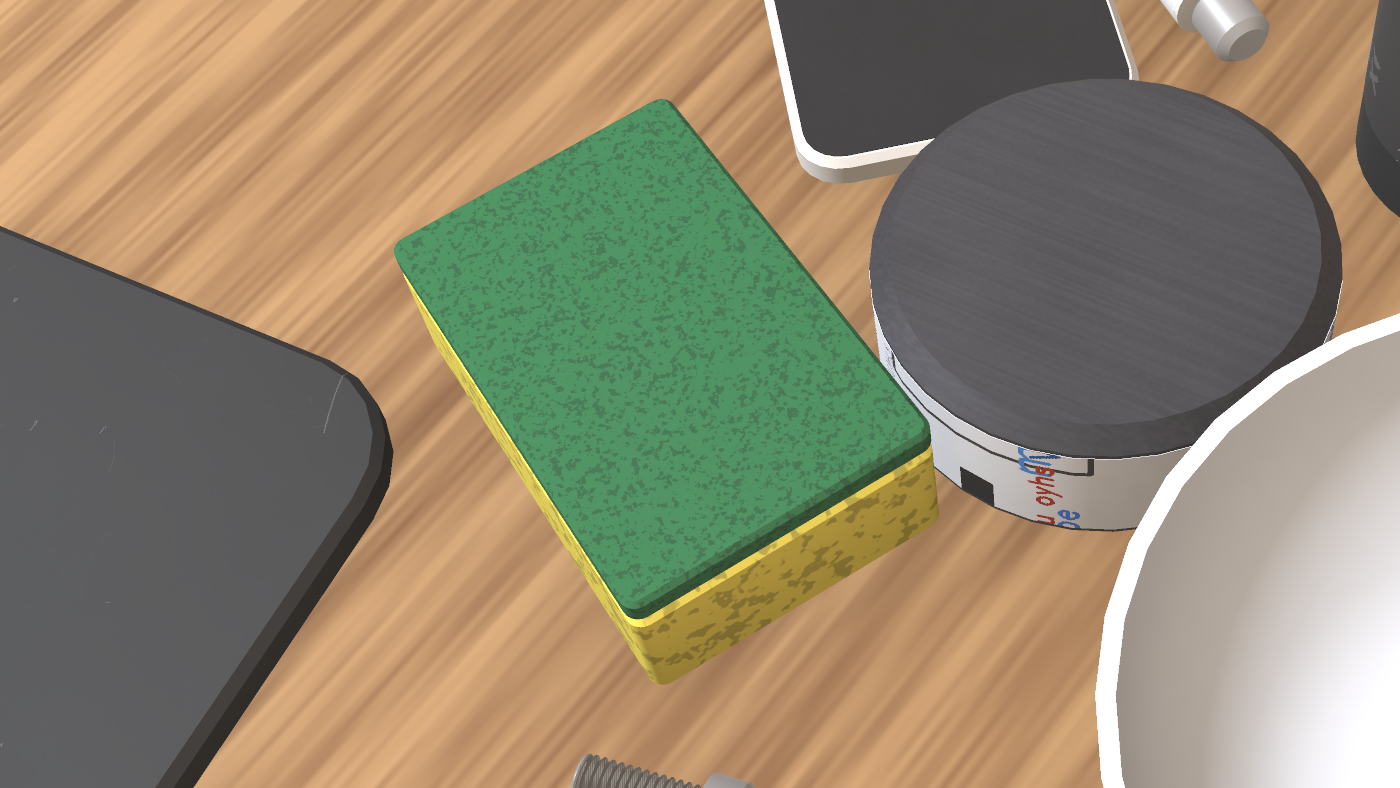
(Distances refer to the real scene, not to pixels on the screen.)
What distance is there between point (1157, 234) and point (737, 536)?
0.095 metres

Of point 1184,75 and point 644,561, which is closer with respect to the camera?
point 644,561

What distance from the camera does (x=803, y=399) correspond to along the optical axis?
0.374 metres

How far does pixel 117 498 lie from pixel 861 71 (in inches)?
6.95

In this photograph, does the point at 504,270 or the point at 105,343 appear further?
the point at 105,343

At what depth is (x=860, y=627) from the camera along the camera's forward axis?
386mm

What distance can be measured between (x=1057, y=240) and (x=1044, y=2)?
0.087 meters

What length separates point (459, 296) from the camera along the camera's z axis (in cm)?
39.8

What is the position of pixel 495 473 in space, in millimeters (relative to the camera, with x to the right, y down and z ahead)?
(-40, 16, 416)

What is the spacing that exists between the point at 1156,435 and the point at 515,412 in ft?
0.374

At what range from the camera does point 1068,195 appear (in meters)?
0.388

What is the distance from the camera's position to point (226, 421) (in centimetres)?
42.0

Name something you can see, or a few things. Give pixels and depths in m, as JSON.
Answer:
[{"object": "can", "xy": [1095, 289], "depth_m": 0.376}]

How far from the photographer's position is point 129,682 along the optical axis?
0.391m

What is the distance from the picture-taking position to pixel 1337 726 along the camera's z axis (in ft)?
1.170

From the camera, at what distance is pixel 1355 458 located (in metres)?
0.356

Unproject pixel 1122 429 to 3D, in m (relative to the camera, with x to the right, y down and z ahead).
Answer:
(0.072, 0.006, 0.361)

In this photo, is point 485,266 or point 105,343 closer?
point 485,266
